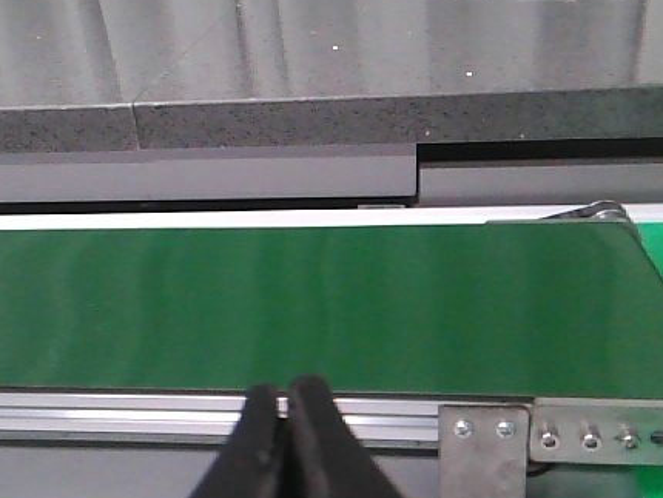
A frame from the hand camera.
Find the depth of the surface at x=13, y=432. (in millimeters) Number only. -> 314
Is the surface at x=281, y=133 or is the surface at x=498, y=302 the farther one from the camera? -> surface at x=281, y=133
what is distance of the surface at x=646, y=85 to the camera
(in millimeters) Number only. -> 506
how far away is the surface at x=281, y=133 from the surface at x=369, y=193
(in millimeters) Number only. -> 82
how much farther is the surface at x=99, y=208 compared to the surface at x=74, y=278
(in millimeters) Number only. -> 215
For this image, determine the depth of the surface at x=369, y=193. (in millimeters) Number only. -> 570
